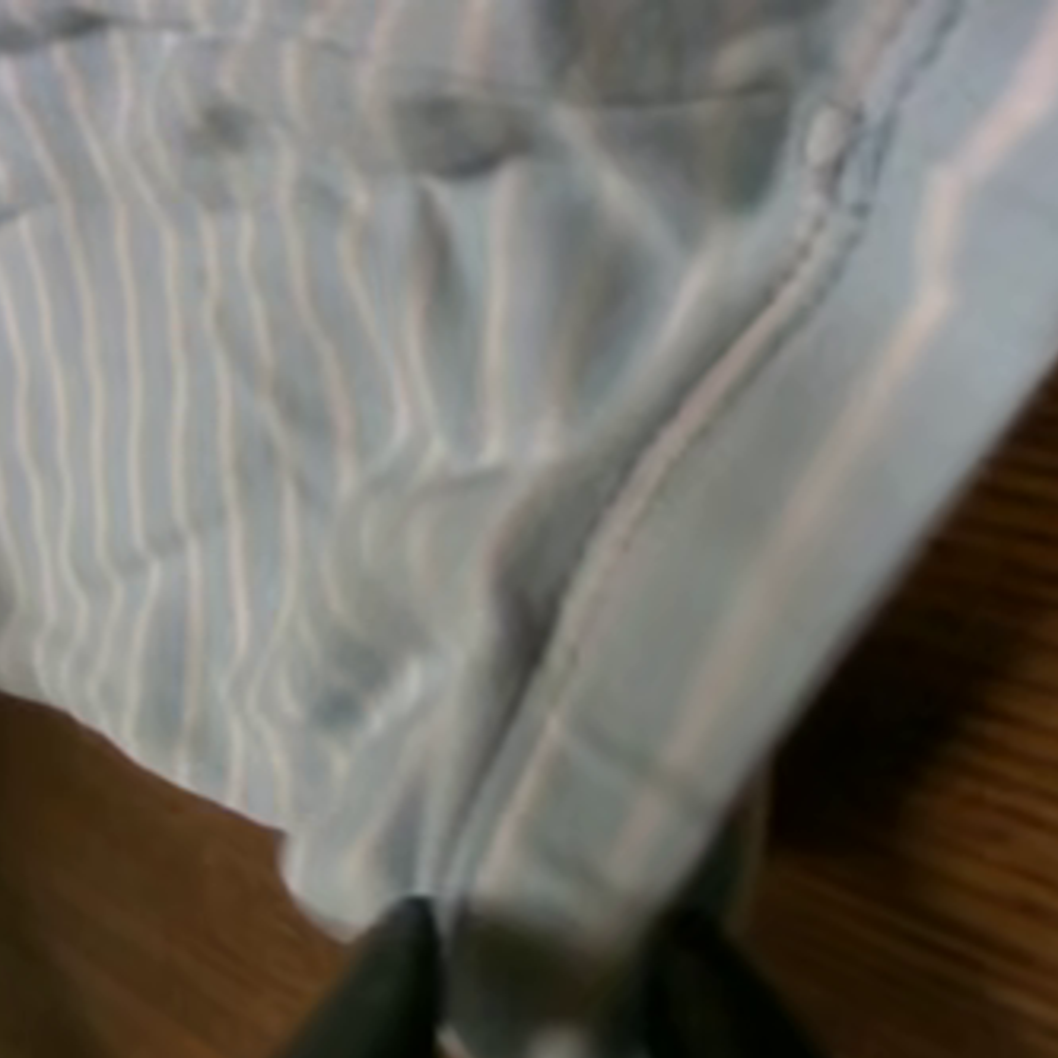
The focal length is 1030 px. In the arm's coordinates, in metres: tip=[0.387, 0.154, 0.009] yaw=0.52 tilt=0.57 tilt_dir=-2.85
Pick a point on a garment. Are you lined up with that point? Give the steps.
Garment: pixel (370, 376)
Going straight down, the gripper lands at: (566, 947)
Gap right in the image ≈ -0.037 m
Gap up in the image ≈ 0.049 m
Image right, in the arm's axes = (cos(yaw), sin(yaw)) = (cos(0.52), sin(0.52)) = (0.868, 0.497)
Image up, in the arm's axes = (-sin(yaw), cos(yaw)) = (-0.497, 0.868)
Move = gap right × image right + gap up × image up = -0.037 × (0.868, 0.497) + 0.049 × (-0.497, 0.868) = (-0.056, 0.024) m
New position = tip + move = (0.387, 0.154) + (-0.056, 0.024) = (0.331, 0.178) m
Distance to move = √((-0.056)² + 0.024²) = 0.061 m
Lined up (within 0.02 m)? 0.061 ≥ 0.02, so no
